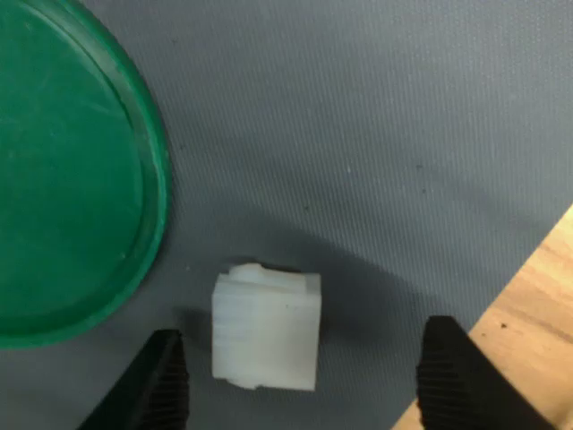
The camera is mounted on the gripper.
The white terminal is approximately 2.4 centimeters in width.
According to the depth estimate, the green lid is 12.2 centimeters from the camera.
